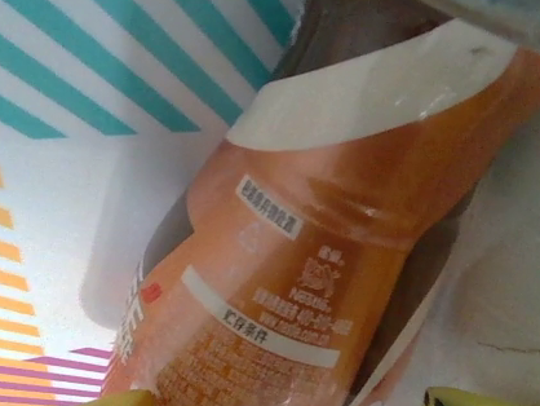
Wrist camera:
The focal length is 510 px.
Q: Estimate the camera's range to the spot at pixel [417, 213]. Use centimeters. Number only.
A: 6.6
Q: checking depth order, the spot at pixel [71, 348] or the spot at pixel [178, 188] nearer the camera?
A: spot at pixel [178, 188]
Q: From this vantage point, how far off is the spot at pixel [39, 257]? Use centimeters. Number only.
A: 11.5
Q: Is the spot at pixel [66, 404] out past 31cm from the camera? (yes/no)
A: no
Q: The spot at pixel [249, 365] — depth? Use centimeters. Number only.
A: 7.6
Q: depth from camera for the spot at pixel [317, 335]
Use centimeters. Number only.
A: 7.3
